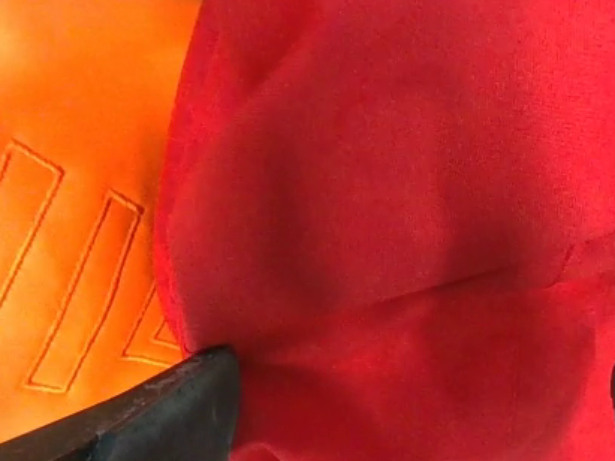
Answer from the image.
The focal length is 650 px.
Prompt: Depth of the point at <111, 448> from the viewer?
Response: 94 millimeters from the camera.

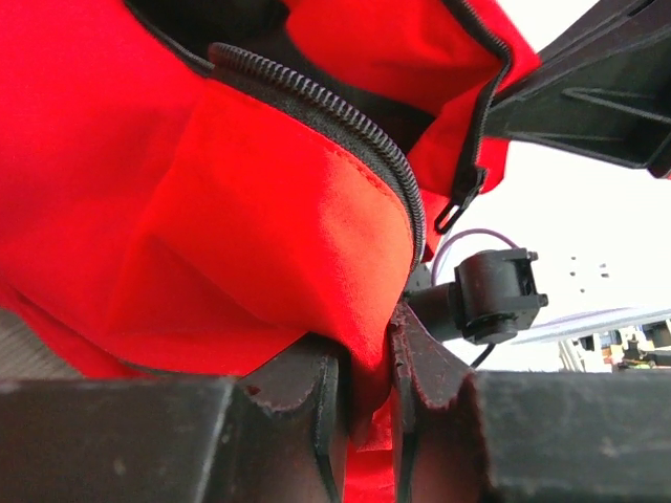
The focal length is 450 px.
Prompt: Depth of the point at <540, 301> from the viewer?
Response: 411 millimeters from the camera.

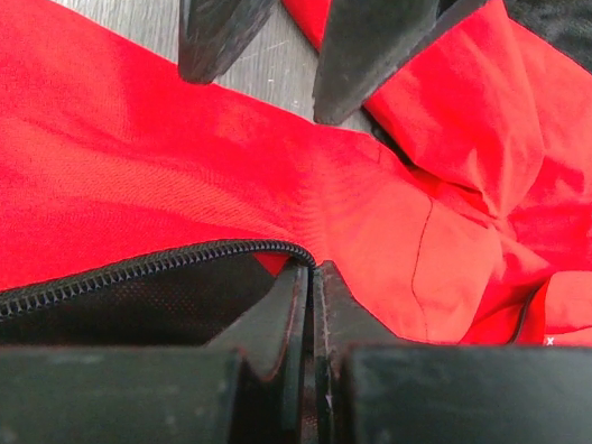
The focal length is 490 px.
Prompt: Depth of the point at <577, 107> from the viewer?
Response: 343 millimeters from the camera.

